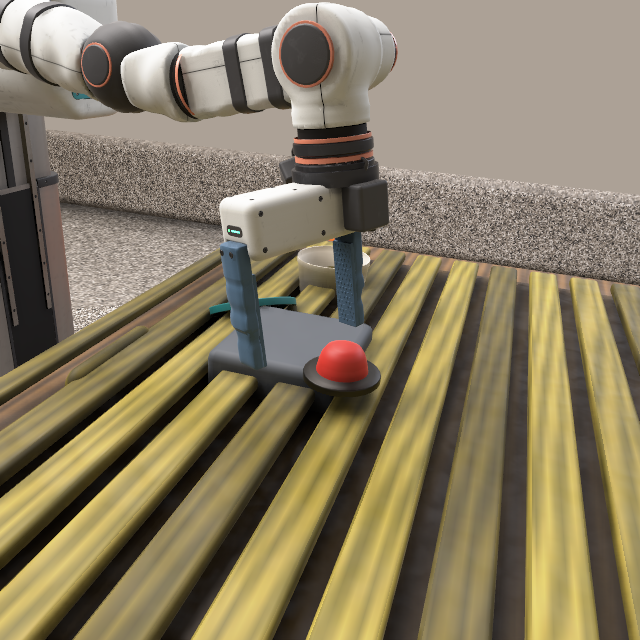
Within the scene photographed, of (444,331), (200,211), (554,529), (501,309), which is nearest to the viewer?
(554,529)

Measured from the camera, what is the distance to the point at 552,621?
1.160 ft

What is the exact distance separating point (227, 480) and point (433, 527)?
0.511 ft

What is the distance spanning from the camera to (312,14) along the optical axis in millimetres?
427

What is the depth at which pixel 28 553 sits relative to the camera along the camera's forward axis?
1.340 ft

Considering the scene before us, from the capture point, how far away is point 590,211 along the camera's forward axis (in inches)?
129.47

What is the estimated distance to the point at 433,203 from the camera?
352.6 centimetres

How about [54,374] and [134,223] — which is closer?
[54,374]

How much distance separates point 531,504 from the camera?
0.448 metres

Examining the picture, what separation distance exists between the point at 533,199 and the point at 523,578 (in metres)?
3.226

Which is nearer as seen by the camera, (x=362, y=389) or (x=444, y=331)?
(x=362, y=389)

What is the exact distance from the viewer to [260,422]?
524 millimetres

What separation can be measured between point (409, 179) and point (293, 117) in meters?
3.174

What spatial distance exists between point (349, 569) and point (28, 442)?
0.272 meters

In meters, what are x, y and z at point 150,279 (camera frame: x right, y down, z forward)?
(-0.854, -0.204, 3.096)

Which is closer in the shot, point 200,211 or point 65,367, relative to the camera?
point 65,367

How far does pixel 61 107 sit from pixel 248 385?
1.736 ft

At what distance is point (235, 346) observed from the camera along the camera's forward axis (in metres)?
0.615

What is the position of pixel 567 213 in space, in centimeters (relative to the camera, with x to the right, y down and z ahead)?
(134.1, -57.7, 332.7)

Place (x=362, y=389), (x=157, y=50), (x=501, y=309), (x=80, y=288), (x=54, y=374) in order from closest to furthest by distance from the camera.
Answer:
(x=362, y=389)
(x=157, y=50)
(x=54, y=374)
(x=501, y=309)
(x=80, y=288)

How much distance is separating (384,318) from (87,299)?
2367 millimetres

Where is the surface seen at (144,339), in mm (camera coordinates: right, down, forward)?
(-187, 21, 655)

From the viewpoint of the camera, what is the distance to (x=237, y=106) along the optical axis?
55.7 cm
